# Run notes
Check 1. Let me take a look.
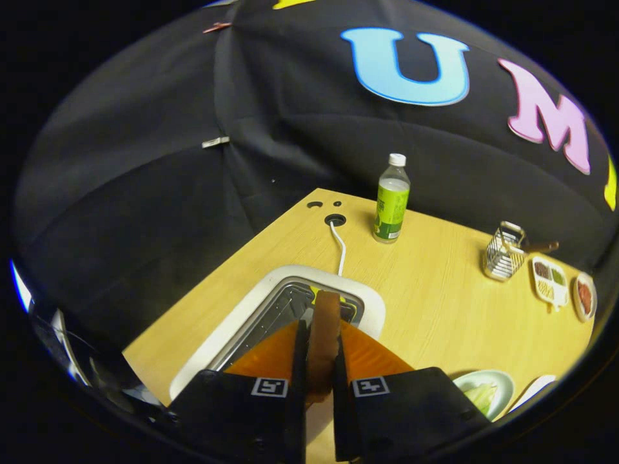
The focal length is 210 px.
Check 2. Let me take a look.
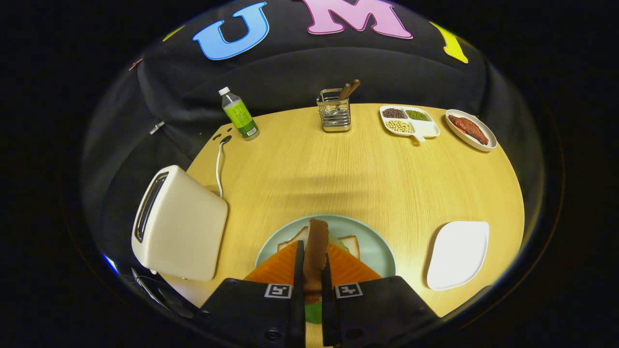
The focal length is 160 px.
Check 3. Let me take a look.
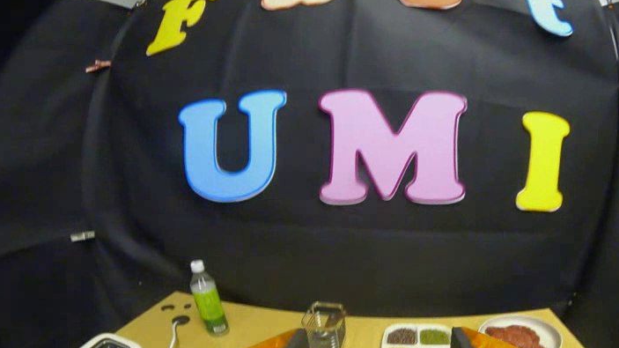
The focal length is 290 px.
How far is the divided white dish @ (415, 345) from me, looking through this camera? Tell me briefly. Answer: Around 459 mm.
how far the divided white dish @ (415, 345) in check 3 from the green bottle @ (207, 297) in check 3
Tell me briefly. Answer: Looks like 476 mm.
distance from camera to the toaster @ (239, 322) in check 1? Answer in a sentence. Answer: The depth is 143 mm.
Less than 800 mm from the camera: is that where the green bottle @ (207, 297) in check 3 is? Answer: yes
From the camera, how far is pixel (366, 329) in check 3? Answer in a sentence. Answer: Its depth is about 580 mm.
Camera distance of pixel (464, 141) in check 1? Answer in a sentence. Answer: I'd estimate 380 mm.
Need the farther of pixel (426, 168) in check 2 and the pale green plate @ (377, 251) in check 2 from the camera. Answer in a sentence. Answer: That's pixel (426, 168) in check 2.
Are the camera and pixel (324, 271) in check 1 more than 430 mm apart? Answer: no
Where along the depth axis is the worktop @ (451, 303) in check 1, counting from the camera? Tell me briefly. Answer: 296 mm or so.
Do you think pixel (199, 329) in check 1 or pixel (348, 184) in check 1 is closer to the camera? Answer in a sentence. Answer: Pixel (199, 329) in check 1 is in front.
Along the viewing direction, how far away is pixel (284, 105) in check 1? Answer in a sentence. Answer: Pixel (284, 105) in check 1 sits about 576 mm away.
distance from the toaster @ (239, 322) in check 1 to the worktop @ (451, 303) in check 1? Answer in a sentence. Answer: It's about 350 mm.
